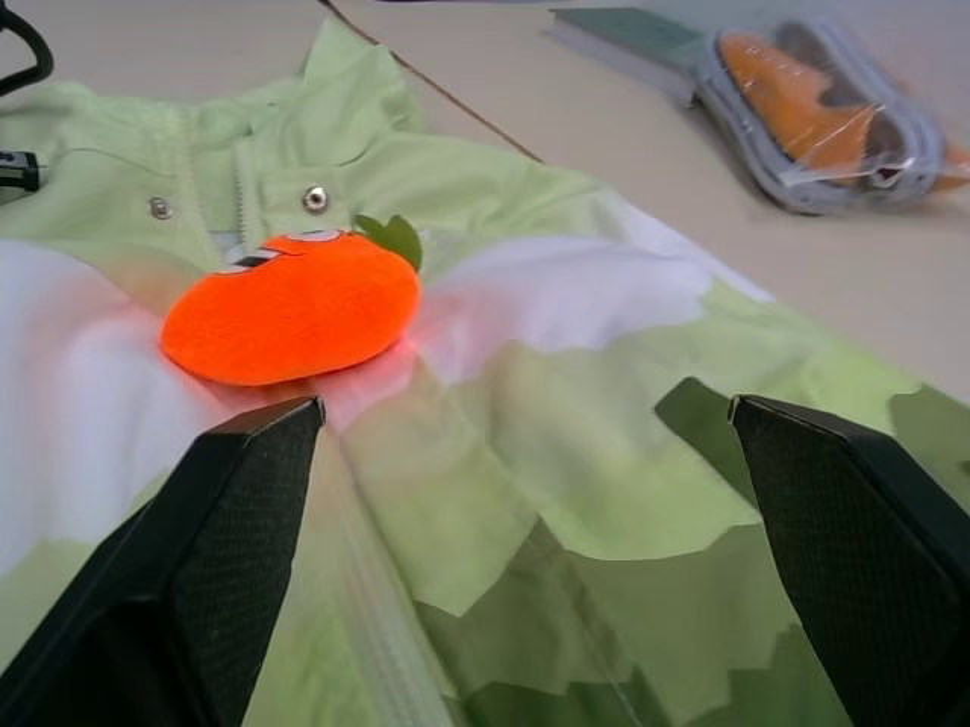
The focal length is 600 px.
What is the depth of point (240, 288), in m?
0.178
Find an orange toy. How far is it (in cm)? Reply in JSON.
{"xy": [314, 303], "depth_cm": 17.7}
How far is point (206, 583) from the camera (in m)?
0.062
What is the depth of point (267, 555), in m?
0.078
